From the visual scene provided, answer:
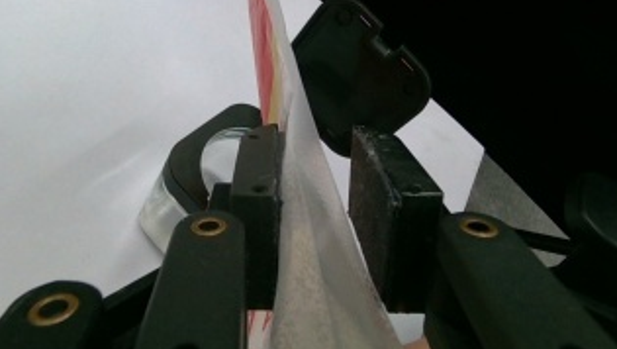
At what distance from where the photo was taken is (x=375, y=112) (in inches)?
8.78

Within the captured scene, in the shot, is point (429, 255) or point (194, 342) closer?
point (194, 342)

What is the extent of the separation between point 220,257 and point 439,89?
133.3cm

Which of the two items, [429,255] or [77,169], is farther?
[77,169]

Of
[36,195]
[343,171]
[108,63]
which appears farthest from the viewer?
[343,171]

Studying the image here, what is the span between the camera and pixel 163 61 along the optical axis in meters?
0.327

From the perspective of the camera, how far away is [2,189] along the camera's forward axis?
0.232 metres

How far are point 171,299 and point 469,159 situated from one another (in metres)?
0.462

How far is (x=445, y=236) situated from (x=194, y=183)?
153 millimetres

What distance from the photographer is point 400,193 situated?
0.081 metres

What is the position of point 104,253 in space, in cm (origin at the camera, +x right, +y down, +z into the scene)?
(-12.2, 4.7, 24.7)

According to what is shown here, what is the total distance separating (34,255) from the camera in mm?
227

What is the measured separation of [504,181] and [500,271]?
5.877ft

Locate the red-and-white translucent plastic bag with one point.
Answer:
(306, 244)

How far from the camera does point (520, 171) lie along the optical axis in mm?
1413

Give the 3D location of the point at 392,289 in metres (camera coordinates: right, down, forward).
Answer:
(0.016, 0.022, 0.086)

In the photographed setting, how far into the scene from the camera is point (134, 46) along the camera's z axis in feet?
1.047

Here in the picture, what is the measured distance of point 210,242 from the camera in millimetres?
68
